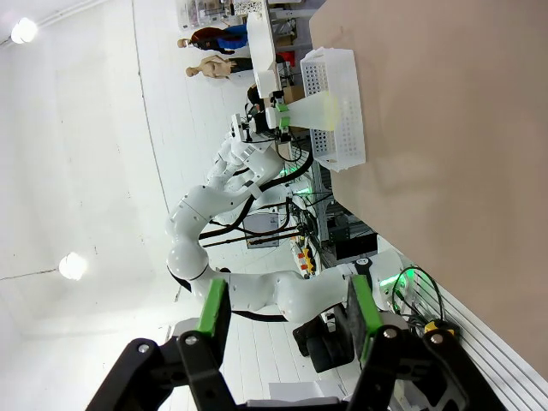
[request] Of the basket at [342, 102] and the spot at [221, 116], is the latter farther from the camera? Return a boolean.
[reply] true
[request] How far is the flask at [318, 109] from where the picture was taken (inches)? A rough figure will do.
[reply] About 28 inches from the camera.
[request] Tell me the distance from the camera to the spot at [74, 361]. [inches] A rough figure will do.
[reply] 115 inches from the camera.
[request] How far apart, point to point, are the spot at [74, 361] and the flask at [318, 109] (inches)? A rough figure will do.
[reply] The distance is about 157 inches.
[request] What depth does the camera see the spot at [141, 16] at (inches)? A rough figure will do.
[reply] About 129 inches.
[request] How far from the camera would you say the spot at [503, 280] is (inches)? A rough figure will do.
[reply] Its depth is about 13 inches.
